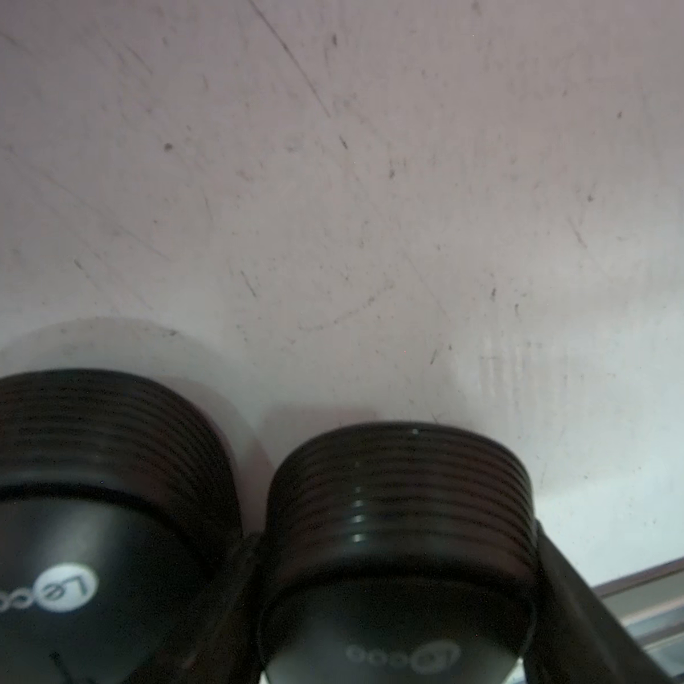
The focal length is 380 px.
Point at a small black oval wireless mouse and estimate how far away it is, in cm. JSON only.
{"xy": [400, 537], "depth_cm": 7.1}
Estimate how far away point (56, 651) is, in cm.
8.2
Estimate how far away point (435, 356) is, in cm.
10.6
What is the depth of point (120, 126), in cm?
8.0
